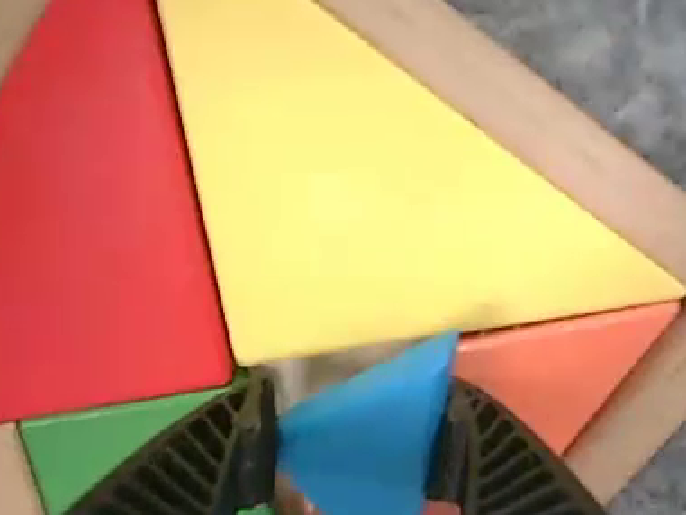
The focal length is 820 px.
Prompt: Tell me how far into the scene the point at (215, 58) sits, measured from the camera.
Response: 11.7 cm.

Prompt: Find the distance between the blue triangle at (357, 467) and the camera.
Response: 11.9 cm.

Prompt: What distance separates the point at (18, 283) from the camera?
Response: 12.7 cm.

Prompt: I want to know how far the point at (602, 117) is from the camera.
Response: 12.5 cm.

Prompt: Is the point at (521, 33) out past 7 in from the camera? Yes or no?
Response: No.

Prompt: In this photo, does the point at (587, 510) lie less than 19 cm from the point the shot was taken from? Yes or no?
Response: Yes.

